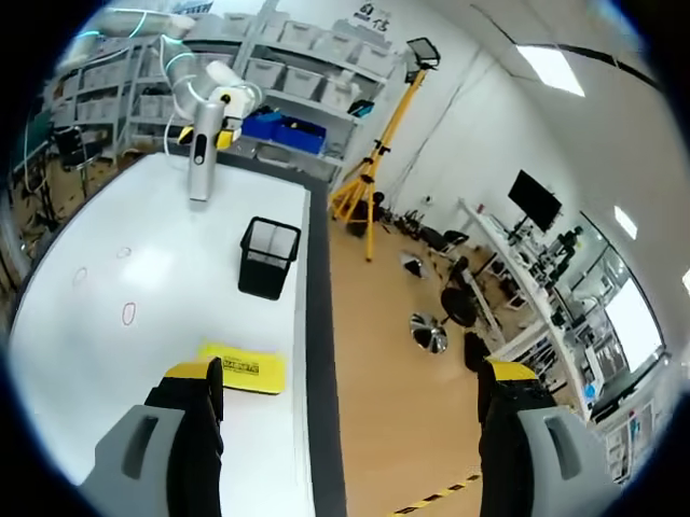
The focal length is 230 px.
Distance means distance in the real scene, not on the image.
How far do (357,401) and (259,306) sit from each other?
96.9 cm

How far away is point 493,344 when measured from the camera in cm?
185.3

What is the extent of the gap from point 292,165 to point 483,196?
2570mm

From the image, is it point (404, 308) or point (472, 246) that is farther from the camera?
point (472, 246)

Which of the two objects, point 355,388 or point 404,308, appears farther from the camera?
point 404,308

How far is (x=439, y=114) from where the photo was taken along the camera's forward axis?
1989mm

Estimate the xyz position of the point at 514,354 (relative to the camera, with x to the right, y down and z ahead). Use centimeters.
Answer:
(129.3, 72.0, 134.1)

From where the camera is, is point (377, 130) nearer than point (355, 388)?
No

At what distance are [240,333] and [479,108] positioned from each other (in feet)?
10.026

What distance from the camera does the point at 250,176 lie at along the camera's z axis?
1.942 feet

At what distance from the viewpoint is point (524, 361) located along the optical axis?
5.519 ft

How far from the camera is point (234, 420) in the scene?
195 millimetres

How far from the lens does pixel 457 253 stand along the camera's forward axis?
3.002 m

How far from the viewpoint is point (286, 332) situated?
1.048 ft

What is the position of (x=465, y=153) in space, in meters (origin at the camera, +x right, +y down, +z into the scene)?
(1.415, -1.363, 2.317)

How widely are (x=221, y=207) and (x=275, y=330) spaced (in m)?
0.319

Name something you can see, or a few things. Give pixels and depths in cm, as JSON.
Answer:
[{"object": "eraser", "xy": [243, 368], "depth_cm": 22.8}]

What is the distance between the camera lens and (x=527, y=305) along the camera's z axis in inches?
110.39
